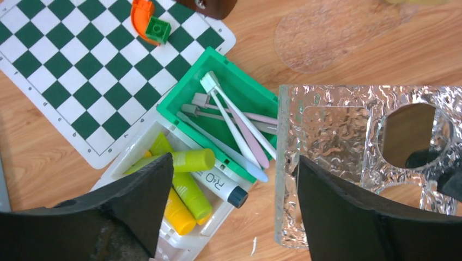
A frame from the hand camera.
Depth-wise, along the approach, the green plastic bin at (x=252, y=98) lies in front of the fingers by 18.8 centimeters.
Measured sideways from the fingers, the position of the green plastic bin at (x=252, y=98) is 2.7 centimeters to the right.
